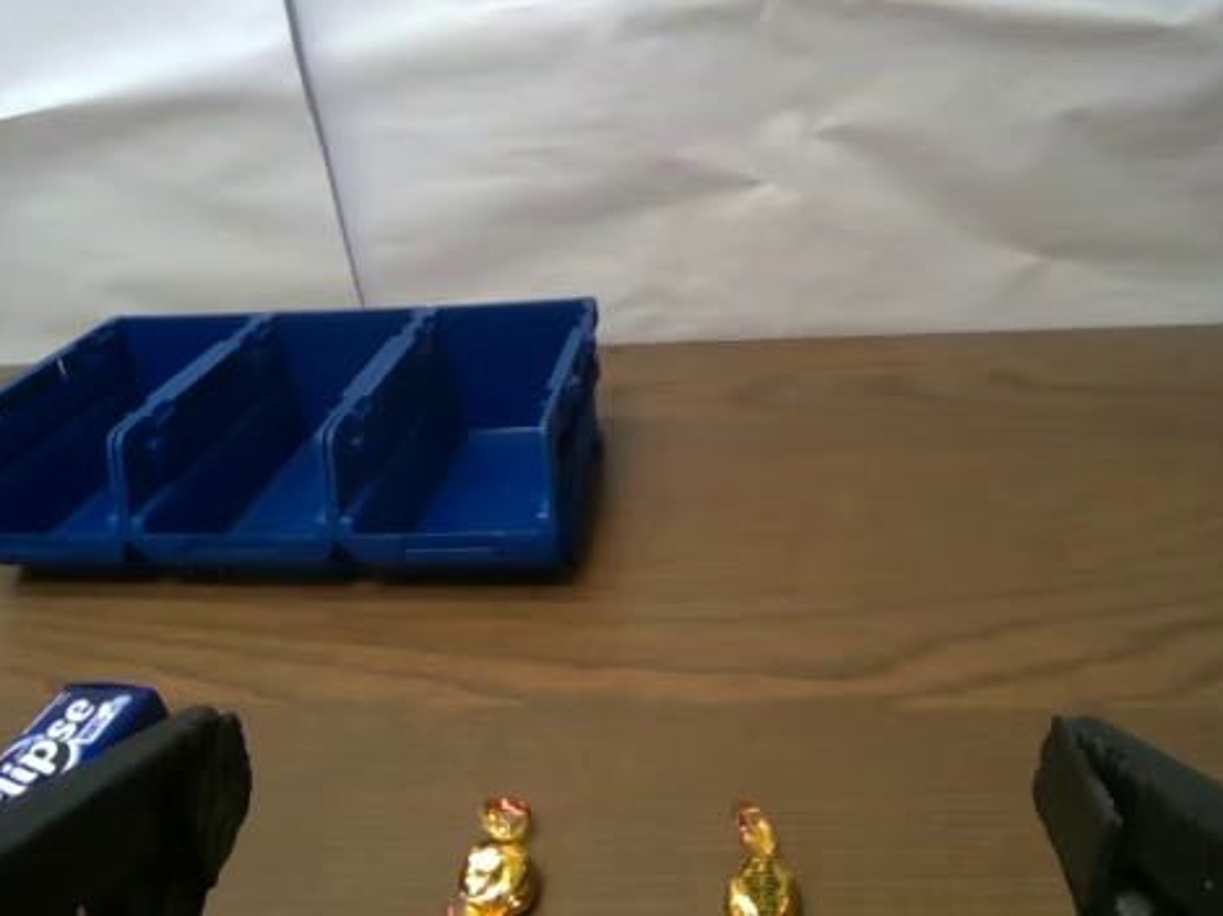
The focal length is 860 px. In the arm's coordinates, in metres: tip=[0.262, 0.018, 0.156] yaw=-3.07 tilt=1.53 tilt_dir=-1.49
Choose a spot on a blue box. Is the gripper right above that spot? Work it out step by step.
Blue box: pixel (139, 417)
Where the gripper would land: below the picture
Error right in the picture ≈ -0.238 m
Error up in the picture ≈ 0.255 m
Picture right, in the arm's axes = (cos(yaw), sin(yaw)) = (cos(-3.07), sin(-3.07)) = (-0.997, -0.072)
Picture up, in the arm's axes = (-sin(yaw), cos(yaw)) = (0.072, -0.997)
Move = error right × picture right + error up × picture up = -0.238 × (-0.997, -0.072) + 0.255 × (0.072, -0.997) = (0.256, -0.237) m
New position = tip + move = (0.262, 0.018) + (0.256, -0.237) = (0.518, -0.219) m
Length of the move = √(0.256² + (-0.237)²) = 0.349 m
Lined up (within 0.02 m)? 0.349 ≥ 0.02, so no
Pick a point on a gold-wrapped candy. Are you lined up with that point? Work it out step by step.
Gold-wrapped candy: pixel (768, 867)
Where the gripper would land: below the picture
Error right in the picture ≈ 0.020 m
Error up in the picture ≈ 0.079 m
Picture right, in the arm's axes = (cos(yaw), sin(yaw)) = (cos(-3.07), sin(-3.07)) = (-0.997, -0.072)
Picture up, in the arm's axes = (-sin(yaw), cos(yaw)) = (0.072, -0.997)
Move = error right × picture right + error up × picture up = 0.020 × (-0.997, -0.072) + 0.079 × (0.072, -0.997) = (-0.014, -0.080) m
New position = tip + move = (0.262, 0.018) + (-0.014, -0.080) = (0.248, -0.062) m
Length of the move = √((-0.014)² + (-0.080)²) = 0.081 m
Lined up (within 0.02 m)? 0.081 ≥ 0.02, so no
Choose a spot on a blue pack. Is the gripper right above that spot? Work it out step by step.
Blue pack: pixel (97, 711)
Where the gripper would land: below the picture
Error right in the picture ≈ -0.212 m
Error up in the picture ≈ 0.137 m
Picture right, in the arm's axes = (cos(yaw), sin(yaw)) = (cos(-3.07), sin(-3.07)) = (-0.997, -0.072)
Picture up, in the arm's axes = (-sin(yaw), cos(yaw)) = (0.072, -0.997)
Move = error right × picture right + error up × picture up = -0.212 × (-0.997, -0.072) + 0.137 × (0.072, -0.997) = (0.221, -0.121) m
New position = tip + move = (0.262, 0.018) + (0.221, -0.121) = (0.483, -0.103) m
Length of the move = √(0.221² + (-0.121)²) = 0.252 m
Lined up (within 0.02 m)? 0.252 ≥ 0.02, so no
